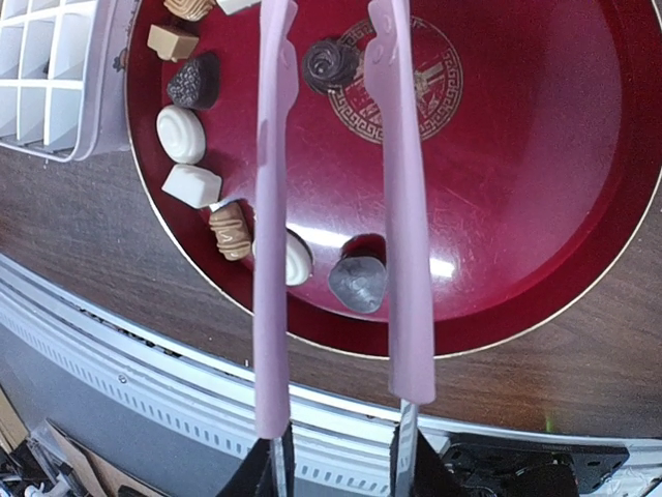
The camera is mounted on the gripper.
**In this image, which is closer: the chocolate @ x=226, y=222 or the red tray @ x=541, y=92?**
the red tray

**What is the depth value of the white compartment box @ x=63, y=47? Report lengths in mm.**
~143 millimeters

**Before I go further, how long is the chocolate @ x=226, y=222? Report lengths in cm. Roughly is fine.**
~3 centimeters

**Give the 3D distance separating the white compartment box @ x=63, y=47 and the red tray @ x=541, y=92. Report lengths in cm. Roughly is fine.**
~27 centimeters

